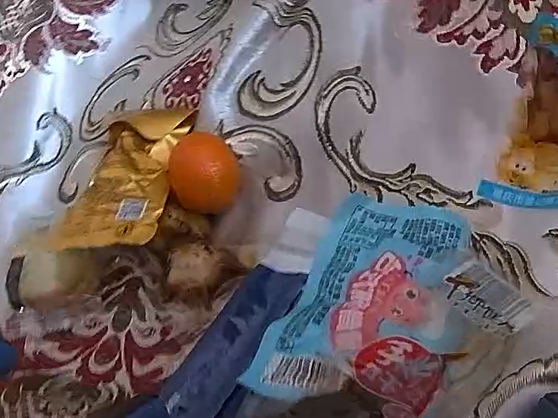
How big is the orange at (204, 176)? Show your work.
Real size ≈ 3.7 cm
Edges: (200, 213), (209, 132)
Apparent size = √((209 - 200)² + (213 - 132)²) = 81 px
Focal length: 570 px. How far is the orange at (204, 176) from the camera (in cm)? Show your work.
Depth = focal length × real size / apparent size = 570 × 3.7 / 81 = 26.0 cm
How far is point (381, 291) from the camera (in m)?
0.198
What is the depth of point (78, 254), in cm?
25.3
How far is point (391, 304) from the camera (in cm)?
19.3
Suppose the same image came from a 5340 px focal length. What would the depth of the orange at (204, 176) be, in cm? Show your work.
Depth = focal length × real size / apparent size = 5340 × 3.7 / 81 = 243.9 cm
